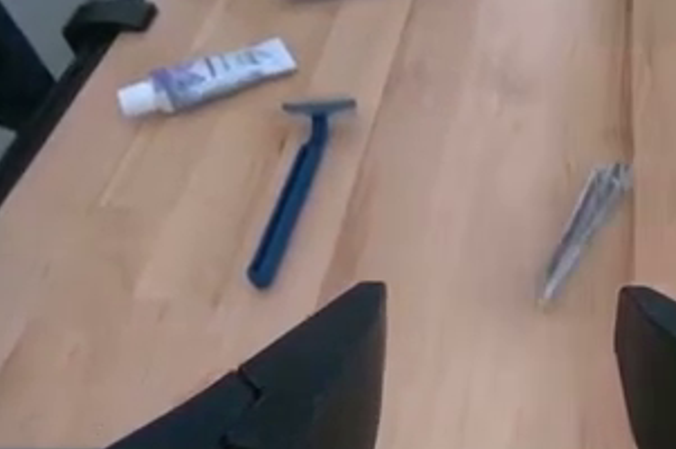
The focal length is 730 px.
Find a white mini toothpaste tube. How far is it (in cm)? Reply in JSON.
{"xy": [207, 79], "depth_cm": 41.8}
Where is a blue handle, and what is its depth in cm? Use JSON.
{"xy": [270, 250], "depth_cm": 34.0}
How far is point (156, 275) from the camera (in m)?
0.35
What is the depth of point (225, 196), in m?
0.38
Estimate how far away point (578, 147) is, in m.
0.37
